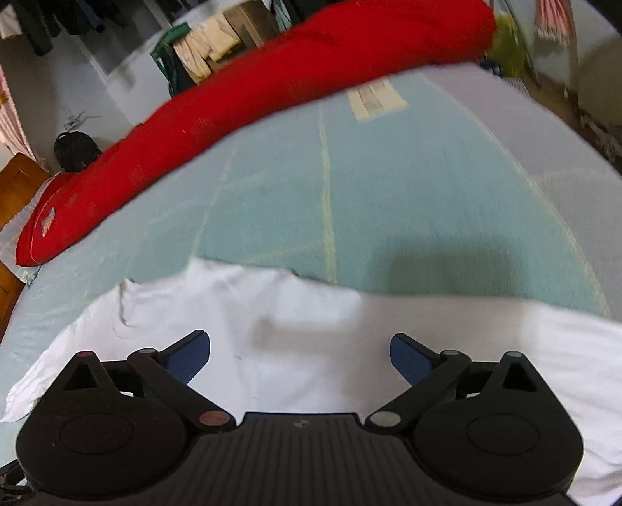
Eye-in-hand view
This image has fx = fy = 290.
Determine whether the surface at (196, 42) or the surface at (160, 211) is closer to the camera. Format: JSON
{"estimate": "surface at (160, 211)"}

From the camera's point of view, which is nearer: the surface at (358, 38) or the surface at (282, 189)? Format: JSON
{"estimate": "surface at (282, 189)"}

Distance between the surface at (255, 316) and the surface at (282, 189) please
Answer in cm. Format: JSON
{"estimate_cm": 16.7}

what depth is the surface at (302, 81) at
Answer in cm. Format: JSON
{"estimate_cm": 43.4}

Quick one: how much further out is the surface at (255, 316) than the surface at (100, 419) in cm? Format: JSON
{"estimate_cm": 16.2}

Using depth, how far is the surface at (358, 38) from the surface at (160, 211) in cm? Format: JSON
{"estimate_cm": 46.0}

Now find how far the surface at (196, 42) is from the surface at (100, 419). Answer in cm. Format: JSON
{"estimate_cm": 179.1}

